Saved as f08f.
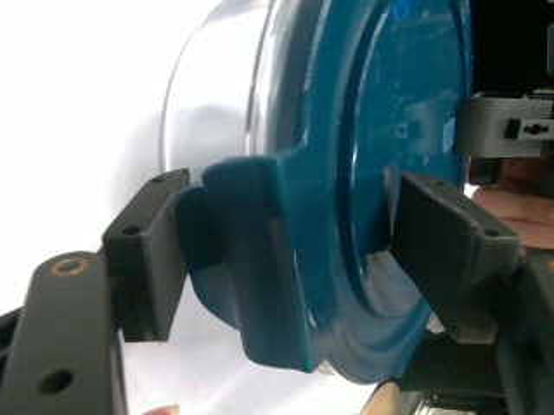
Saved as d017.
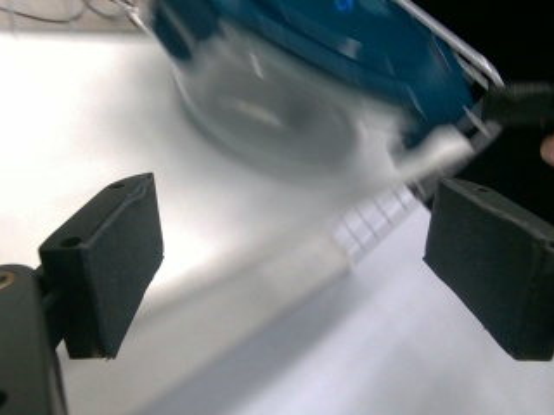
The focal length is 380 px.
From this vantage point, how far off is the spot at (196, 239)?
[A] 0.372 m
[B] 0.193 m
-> [A]
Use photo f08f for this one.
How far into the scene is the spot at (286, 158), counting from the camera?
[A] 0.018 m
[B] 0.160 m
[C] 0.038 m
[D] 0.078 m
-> [D]
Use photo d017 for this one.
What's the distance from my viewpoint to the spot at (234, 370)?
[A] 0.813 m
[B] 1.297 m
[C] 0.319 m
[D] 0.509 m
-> [C]
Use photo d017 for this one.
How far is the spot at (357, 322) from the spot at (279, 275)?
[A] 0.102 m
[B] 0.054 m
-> [A]
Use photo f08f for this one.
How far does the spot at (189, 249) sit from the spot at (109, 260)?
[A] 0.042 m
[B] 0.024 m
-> [B]
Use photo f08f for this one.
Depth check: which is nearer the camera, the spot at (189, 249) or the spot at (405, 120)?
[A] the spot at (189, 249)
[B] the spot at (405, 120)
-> [A]
